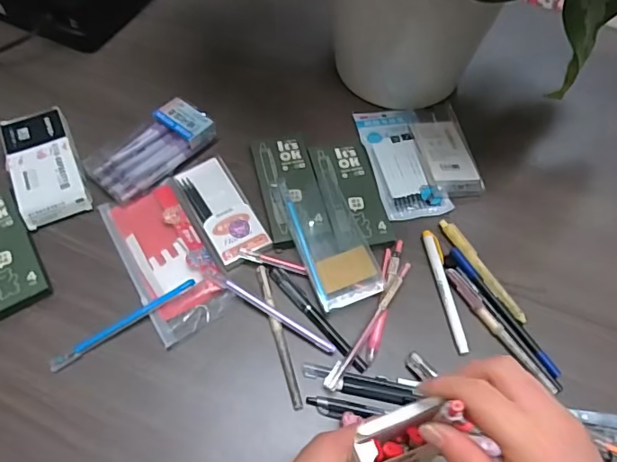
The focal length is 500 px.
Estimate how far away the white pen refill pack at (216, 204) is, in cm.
56.7
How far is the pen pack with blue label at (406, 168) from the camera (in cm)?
61.7
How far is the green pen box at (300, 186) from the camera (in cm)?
57.7
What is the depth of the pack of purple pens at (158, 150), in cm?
59.8
